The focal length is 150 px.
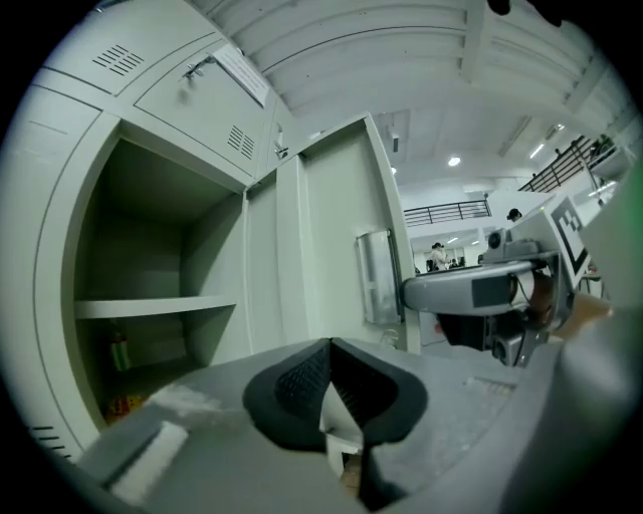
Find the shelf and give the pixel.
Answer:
[150,305]

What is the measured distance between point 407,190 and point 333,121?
5223mm

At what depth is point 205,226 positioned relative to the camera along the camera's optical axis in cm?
35.1

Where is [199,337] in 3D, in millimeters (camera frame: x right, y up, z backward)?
(-362, -218, -332)

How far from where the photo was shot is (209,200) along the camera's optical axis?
1.002 ft

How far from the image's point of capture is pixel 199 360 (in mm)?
333

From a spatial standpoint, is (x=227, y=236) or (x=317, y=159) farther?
(x=227, y=236)

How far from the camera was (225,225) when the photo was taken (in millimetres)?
309

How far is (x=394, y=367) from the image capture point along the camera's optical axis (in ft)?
0.20

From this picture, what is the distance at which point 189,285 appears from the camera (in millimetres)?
365

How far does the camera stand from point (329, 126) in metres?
1.18

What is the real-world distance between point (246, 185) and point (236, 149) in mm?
80

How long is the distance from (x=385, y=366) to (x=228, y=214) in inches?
15.35

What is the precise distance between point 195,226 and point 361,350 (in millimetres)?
546

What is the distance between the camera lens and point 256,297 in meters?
0.24

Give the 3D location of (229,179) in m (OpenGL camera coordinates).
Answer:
(-0.174, 0.149, -0.227)

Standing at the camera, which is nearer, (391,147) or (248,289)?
(248,289)

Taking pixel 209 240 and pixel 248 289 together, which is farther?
pixel 209 240
